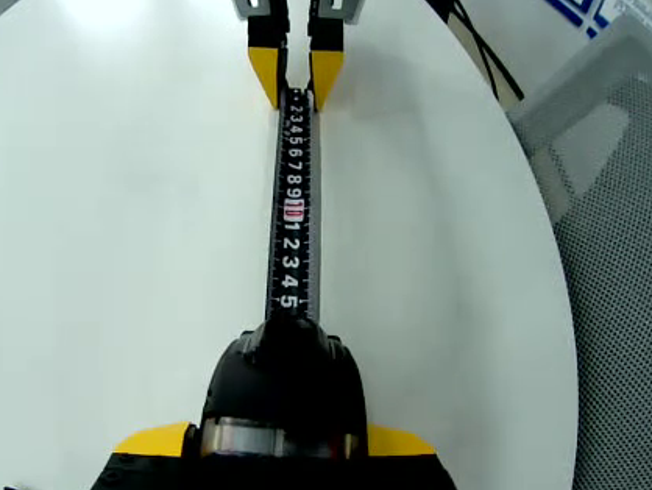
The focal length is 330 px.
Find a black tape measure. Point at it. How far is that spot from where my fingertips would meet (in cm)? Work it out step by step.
Where the fingertips would meet: at (297, 432), depth: about 11.6 cm
Black tape measure: at (294, 286), depth: about 15.7 cm
Forward = object depth - fingertip depth = 15.7 - 11.6 = 4.1 cm
Right of the fingertips: about -0.1 cm
Down from the fingertips: about -5.5 cm
Straight-line distance = sqrt(forward^2 + right^2 + down^2) = sqrt(4.1^2 + (-0.1)^2 + (-5.5)^2) = 6.9 cm
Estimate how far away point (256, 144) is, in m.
0.200
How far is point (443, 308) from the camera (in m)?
0.164
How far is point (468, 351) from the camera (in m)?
0.155
